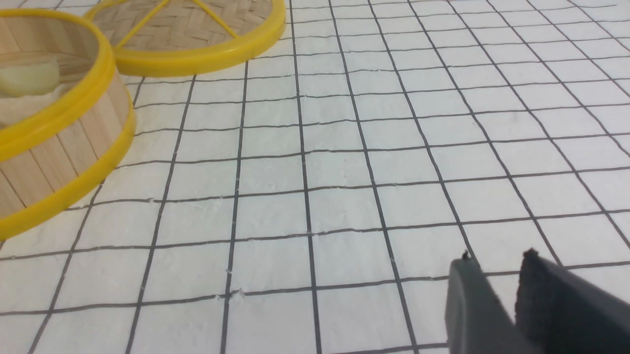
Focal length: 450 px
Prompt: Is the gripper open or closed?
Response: It looks slightly open.

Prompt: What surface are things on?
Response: They are on a white surface with a grid of dark lines.

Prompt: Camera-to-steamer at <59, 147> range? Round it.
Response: It's 28 cm away.

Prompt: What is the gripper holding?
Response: The gripper isn't holding anything.

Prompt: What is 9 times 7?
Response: 63

